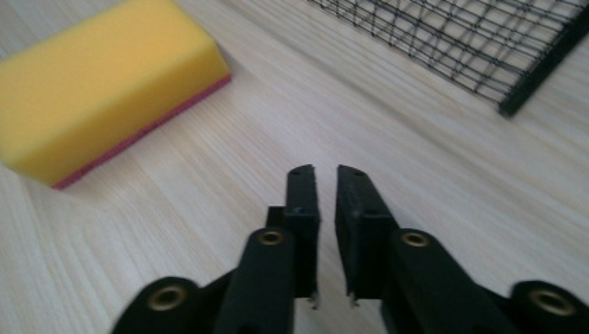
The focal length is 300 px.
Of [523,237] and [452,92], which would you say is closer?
[523,237]

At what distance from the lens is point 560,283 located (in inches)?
4.56

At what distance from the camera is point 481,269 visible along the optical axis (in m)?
0.120

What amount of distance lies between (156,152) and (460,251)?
0.153 meters

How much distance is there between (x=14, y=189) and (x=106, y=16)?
10.6 centimetres

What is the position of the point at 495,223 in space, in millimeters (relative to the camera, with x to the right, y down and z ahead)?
(85, 24, 127)

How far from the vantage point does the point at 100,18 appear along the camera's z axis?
0.166 metres

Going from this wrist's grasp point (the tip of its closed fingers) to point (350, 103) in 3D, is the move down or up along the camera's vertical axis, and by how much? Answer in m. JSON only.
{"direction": "up", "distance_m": 0.040}

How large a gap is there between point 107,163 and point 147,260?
0.061 metres

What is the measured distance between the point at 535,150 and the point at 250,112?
14.0cm

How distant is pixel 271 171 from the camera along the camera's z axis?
0.487 ft

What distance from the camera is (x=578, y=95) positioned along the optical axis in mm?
150

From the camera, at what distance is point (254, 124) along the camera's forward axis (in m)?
0.162

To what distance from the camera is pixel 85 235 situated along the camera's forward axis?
5.66 inches

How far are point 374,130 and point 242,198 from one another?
0.074m

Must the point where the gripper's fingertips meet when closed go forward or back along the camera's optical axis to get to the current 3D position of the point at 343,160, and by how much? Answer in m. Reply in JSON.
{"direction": "forward", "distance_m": 0.035}

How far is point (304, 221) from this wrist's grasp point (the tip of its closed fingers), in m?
0.040

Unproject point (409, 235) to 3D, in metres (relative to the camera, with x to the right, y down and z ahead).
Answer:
(0.026, 0.016, 0.068)

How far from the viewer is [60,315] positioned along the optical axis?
12.9cm

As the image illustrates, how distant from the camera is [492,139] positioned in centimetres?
14.4

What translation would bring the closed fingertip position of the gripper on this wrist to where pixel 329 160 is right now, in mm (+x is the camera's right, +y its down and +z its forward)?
(9, -9, 35)

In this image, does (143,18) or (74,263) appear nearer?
(74,263)

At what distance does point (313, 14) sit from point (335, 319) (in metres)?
0.175

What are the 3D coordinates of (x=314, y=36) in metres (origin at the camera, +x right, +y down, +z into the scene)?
(0.013, -0.080, 0.185)

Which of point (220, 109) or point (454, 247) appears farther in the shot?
point (220, 109)
